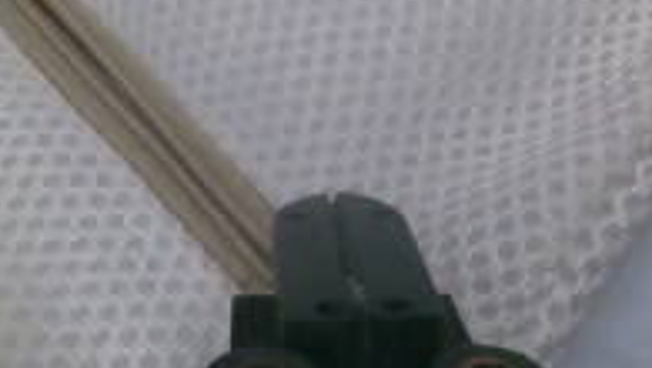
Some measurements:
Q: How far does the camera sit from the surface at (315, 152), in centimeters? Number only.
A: 10.7
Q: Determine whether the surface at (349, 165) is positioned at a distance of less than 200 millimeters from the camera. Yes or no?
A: yes
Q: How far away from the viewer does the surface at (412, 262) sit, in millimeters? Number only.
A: 83
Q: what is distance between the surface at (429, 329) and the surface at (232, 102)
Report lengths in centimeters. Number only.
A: 5.6
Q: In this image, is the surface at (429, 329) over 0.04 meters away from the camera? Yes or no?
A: yes
